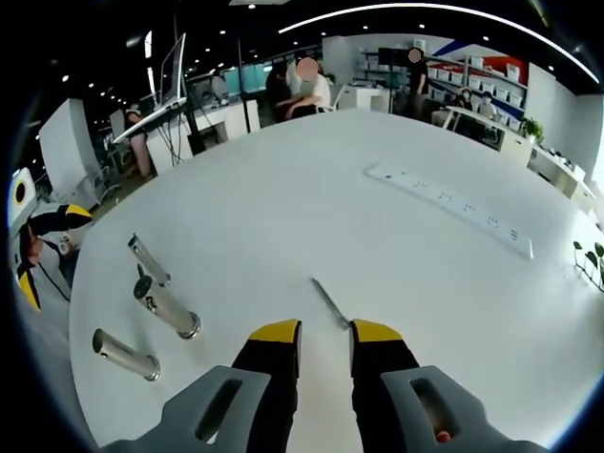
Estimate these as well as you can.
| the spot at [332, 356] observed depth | 0.121 m |
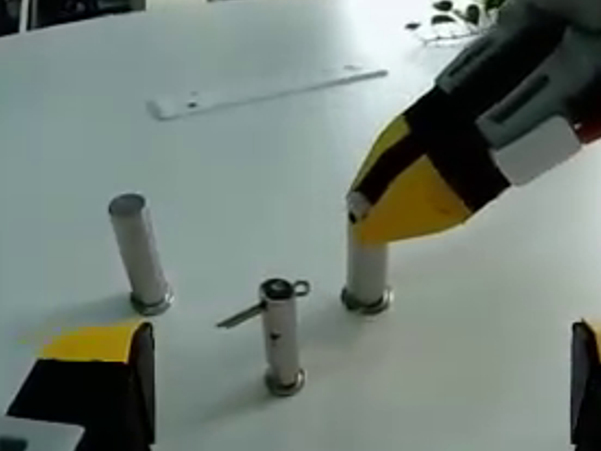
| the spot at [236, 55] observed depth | 0.624 m |
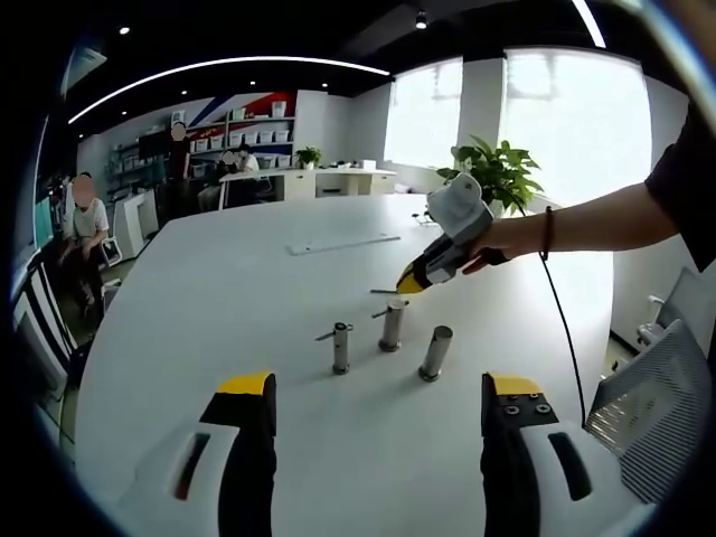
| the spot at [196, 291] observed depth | 0.335 m |
